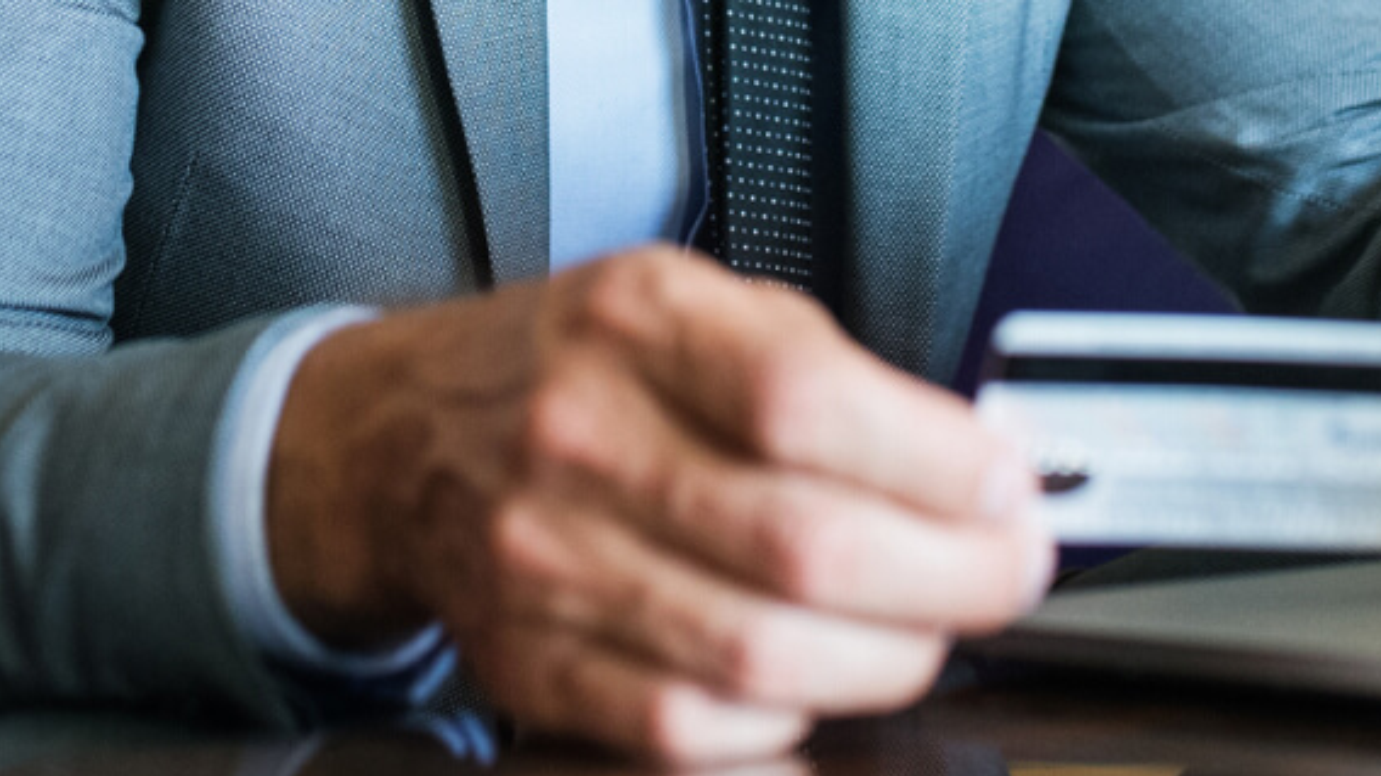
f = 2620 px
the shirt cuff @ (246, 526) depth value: 43.2 centimeters
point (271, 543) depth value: 43.6 centimeters
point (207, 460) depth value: 43.4 centimeters
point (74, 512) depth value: 45.2 centimeters
